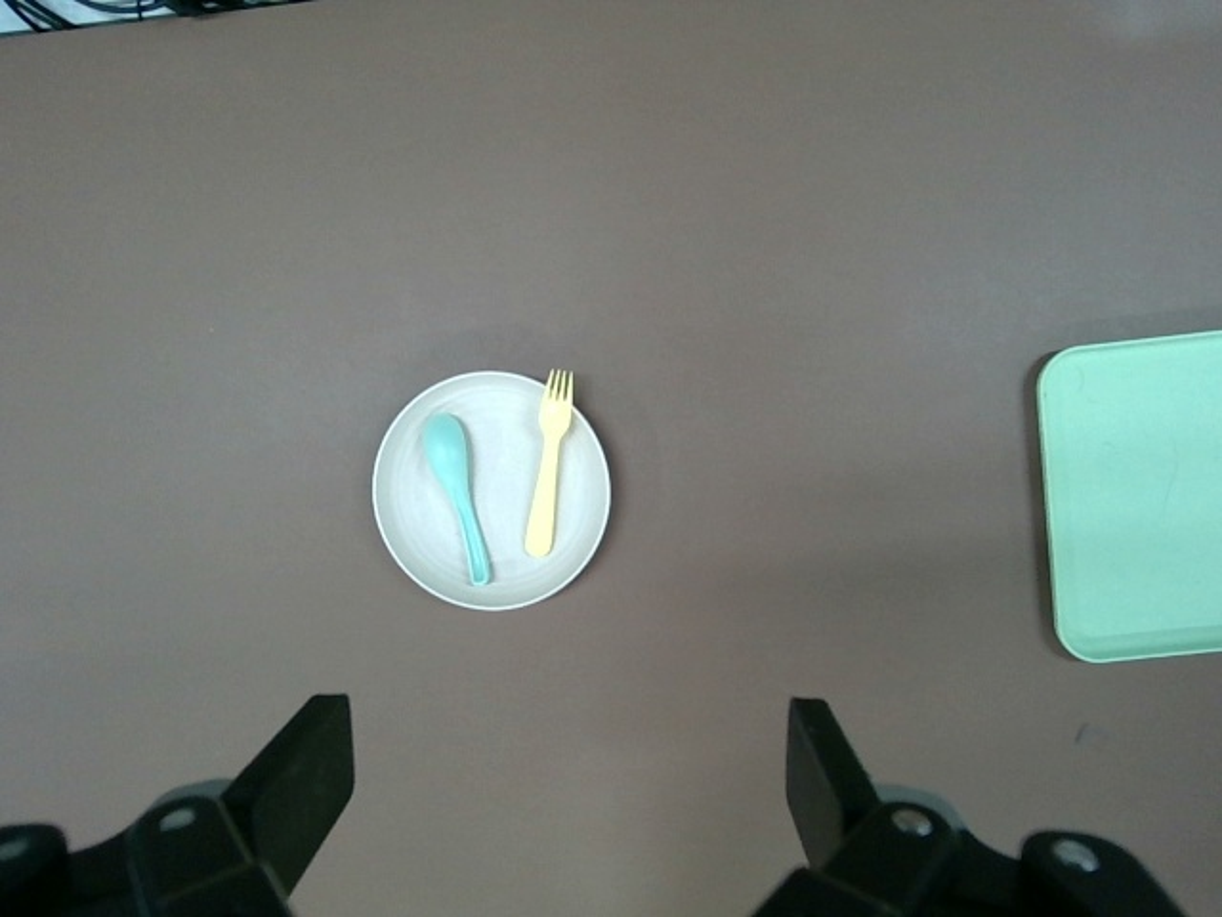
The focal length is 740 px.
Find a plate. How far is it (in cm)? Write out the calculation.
Position in the image: (495, 490)
Edge pixels: (491, 371), (491, 610)
Apparent span = 610 - 371 = 239 px
True span ≈ 20.2 cm
Depth = focal length · true span / apparent span = 740 · 20.2 / 239 = 62.5 cm
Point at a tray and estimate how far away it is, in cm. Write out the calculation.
Position in the image: (1138, 497)
Edge pixels: (1129, 341), (1129, 660)
Apparent span = 660 - 341 = 319 px
True span ≈ 26.7 cm
Depth = focal length · true span / apparent span = 740 · 26.7 / 319 = 61.9 cm
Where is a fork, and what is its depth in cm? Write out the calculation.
Position in the image: (548, 463)
Edge pixels: (537, 557), (563, 372)
Apparent span = √((563 - 537)² + (557 - 372)²) = 187 px
True span ≈ 15.7 cm
Depth = focal length · true span / apparent span = 740 · 15.7 / 187 = 62.1 cm
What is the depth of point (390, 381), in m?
0.634
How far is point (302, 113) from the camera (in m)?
0.623
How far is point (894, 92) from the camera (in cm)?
60.5
